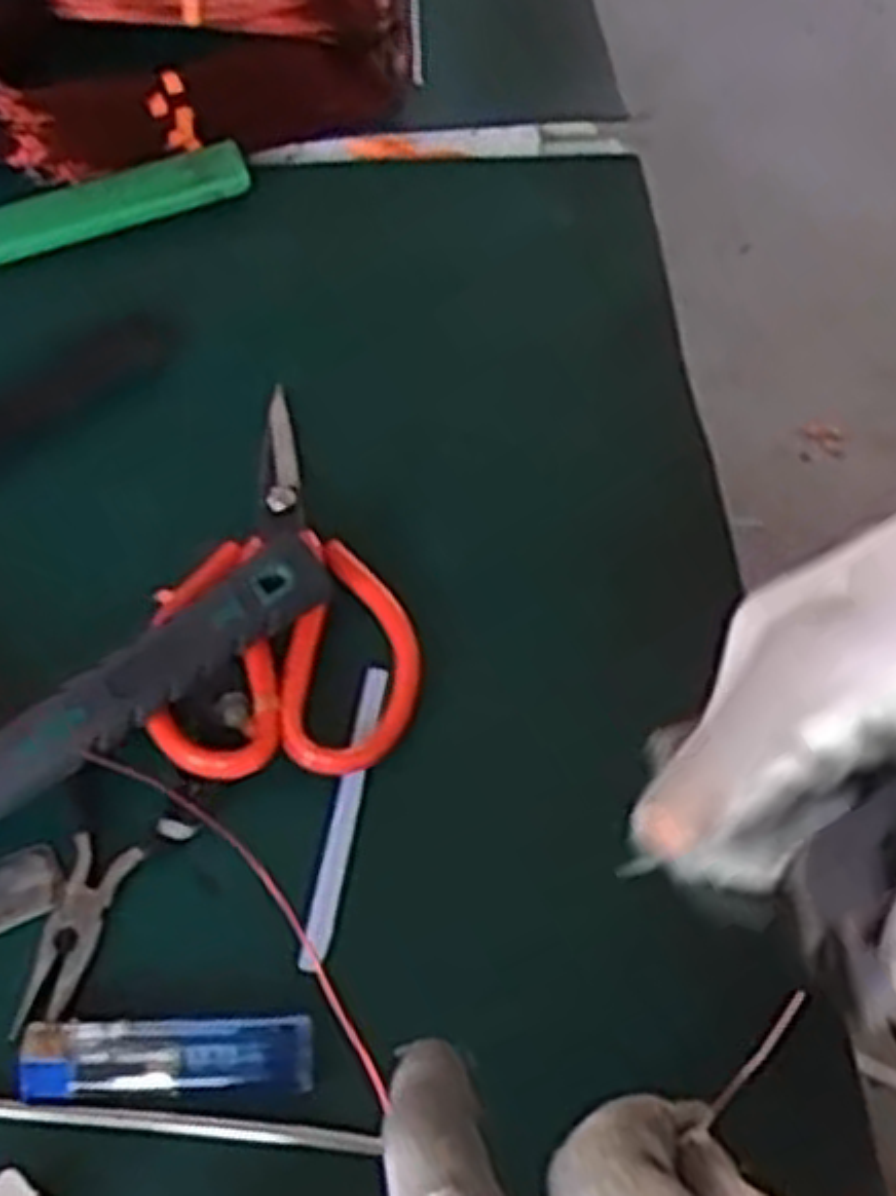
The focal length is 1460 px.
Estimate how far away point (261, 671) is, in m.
0.510
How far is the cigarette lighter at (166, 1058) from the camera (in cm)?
43.2
